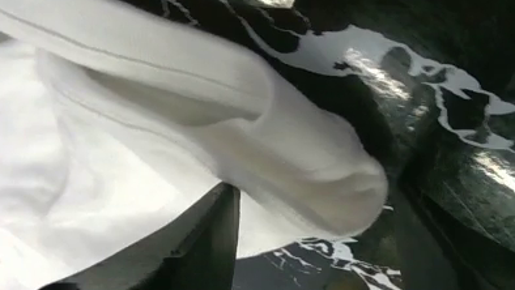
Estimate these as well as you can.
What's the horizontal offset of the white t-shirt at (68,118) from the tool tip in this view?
Close to 0.074 metres left.
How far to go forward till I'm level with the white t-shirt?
0.020 metres in the pointing direction.
